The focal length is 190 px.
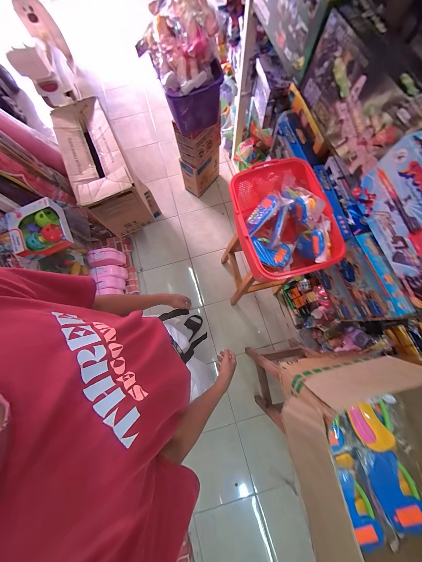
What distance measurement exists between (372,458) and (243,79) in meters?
1.770

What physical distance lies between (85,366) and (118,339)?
0.064 metres

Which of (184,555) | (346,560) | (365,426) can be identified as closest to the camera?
(346,560)

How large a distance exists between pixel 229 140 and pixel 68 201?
125.8cm

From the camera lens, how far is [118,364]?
0.246 meters

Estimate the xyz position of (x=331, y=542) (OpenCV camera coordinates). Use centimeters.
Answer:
(25.1, 54.4, 39.8)

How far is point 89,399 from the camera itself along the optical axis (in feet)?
0.633

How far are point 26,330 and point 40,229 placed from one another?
1092 mm

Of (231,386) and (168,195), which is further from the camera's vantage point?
(168,195)

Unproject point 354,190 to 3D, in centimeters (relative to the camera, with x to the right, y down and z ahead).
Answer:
(46.0, -29.0, 61.2)

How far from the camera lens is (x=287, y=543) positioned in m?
1.098

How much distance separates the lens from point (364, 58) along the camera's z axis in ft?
1.655

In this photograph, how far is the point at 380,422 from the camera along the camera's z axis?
52.1cm

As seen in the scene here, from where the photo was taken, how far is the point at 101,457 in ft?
0.554

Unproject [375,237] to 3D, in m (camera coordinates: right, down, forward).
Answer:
(0.508, -0.135, 0.592)

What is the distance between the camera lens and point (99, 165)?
1.038 metres

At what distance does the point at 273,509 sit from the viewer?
3.790ft

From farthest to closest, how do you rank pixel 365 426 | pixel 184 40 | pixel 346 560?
pixel 184 40
pixel 365 426
pixel 346 560

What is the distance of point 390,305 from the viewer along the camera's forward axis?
56.9cm

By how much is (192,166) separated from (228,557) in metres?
2.389

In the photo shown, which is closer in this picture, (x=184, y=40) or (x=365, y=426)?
(x=365, y=426)

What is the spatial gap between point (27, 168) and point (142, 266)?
2.576ft

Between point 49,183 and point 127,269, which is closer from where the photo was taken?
point 49,183
